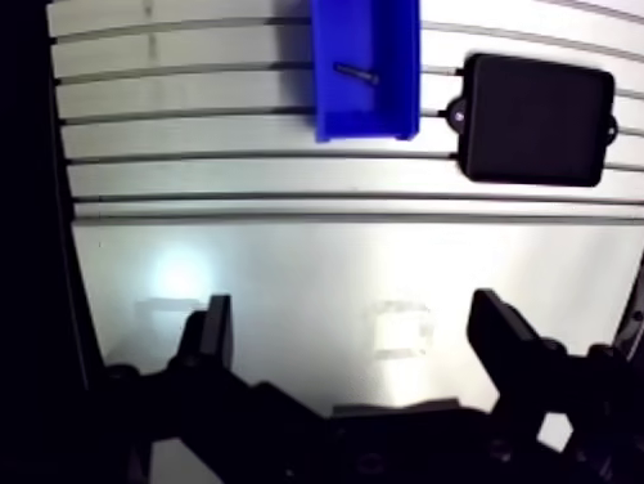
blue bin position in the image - <366, 108>
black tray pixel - <534, 120>
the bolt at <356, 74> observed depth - 50.6 cm
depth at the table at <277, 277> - 60.7 cm
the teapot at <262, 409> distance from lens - not found
